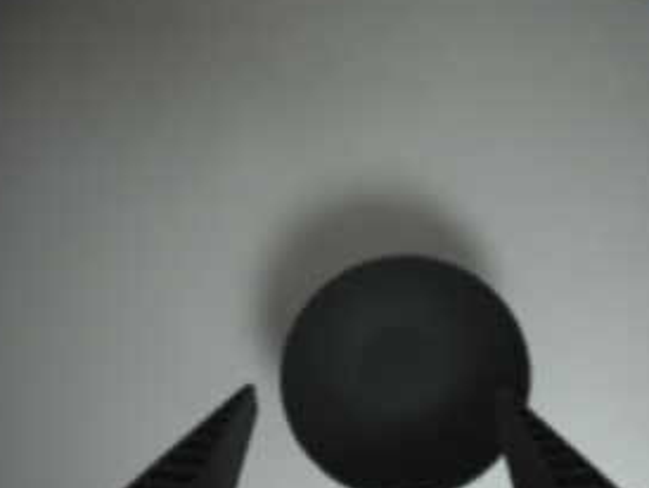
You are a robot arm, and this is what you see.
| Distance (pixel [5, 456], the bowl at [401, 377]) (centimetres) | 45.9 |
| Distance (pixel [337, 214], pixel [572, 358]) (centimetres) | 22.6 |
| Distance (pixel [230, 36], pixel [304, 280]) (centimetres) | 24.1 |
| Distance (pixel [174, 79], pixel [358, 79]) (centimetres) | 17.3 |
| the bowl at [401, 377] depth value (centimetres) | 33.5 |
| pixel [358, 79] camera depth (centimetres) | 37.1 |
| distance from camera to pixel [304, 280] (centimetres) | 35.9 |
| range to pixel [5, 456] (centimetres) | 39.3 |
